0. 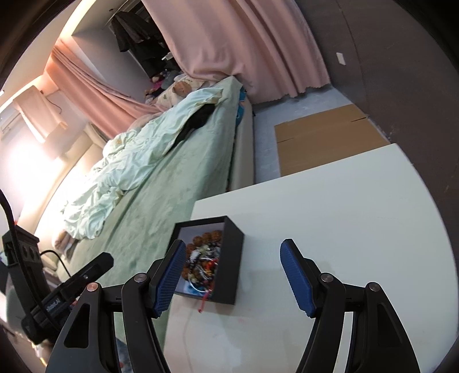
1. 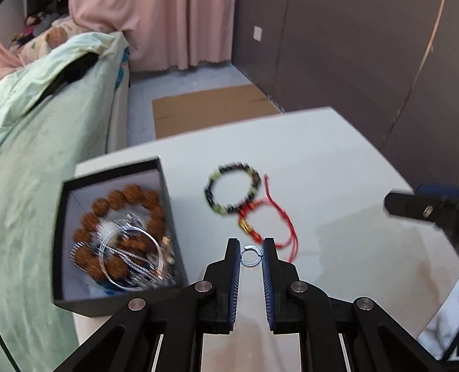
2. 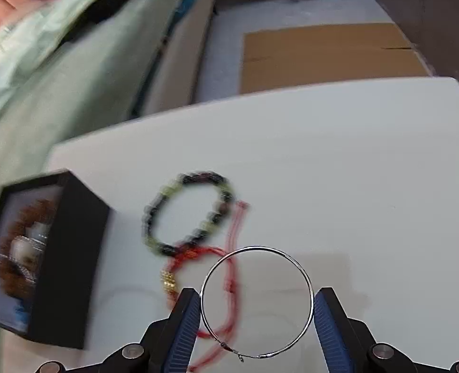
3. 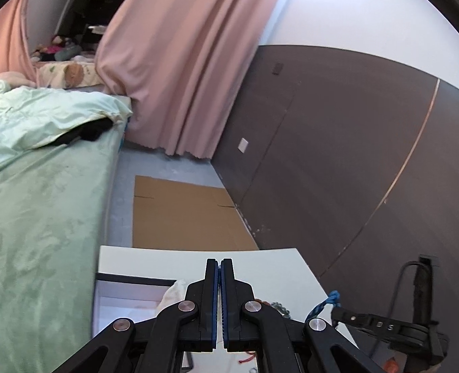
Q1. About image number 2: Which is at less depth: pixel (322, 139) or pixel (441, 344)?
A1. Pixel (441, 344)

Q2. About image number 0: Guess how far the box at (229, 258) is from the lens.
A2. ~22.0 cm

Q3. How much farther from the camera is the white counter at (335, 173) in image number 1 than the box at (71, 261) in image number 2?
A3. 7.2 cm

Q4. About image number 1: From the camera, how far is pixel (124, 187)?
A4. ~18.6 cm

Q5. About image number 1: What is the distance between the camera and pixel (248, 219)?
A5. ~21.0 cm

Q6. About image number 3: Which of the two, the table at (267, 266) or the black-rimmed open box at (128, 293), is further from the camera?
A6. The table

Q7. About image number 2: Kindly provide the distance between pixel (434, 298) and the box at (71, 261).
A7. ~23.1 cm

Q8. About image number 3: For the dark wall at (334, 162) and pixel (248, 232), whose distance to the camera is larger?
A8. Pixel (248, 232)

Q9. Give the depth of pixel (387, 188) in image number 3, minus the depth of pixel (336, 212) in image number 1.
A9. 35.9 cm

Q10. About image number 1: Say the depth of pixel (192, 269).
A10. ~17.7 cm

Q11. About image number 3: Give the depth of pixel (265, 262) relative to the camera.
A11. ~40.2 cm

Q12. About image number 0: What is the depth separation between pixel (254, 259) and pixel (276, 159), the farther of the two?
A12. ~77.5 cm

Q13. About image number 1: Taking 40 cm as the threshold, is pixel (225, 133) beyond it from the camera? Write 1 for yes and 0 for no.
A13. 0

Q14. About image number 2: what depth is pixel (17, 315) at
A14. ~17.7 cm

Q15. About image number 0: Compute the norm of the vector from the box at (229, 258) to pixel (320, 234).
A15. ~12.4 cm

